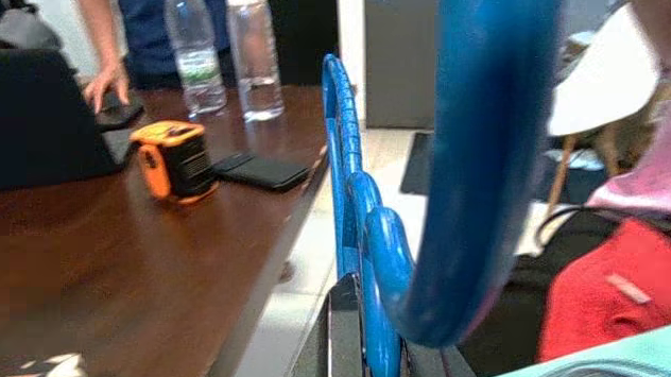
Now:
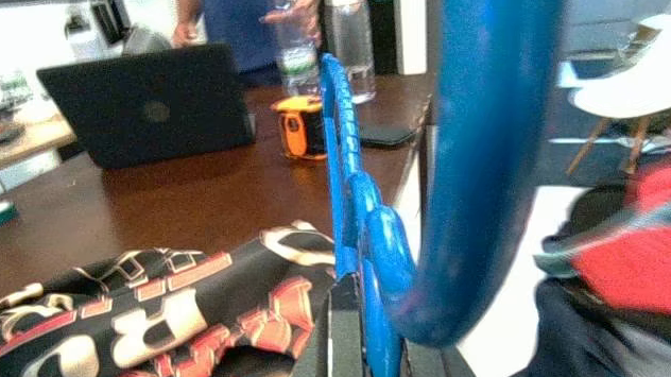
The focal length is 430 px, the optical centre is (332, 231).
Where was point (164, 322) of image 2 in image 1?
out of view
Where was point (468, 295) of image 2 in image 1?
on the gripper
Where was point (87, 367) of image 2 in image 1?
out of view
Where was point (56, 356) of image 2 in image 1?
out of view
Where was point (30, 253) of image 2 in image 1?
out of view
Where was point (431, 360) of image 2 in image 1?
on the gripper
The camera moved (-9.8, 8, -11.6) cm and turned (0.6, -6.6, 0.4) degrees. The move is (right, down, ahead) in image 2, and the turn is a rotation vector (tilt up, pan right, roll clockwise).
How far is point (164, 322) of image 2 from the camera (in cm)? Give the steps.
In image 1: out of view, so can't triangulate
Estimated depth ≈ 25.8 cm
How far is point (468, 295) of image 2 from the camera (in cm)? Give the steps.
In image 1: it moves with the camera, so can't triangulate
Estimated depth ≈ 4.8 cm
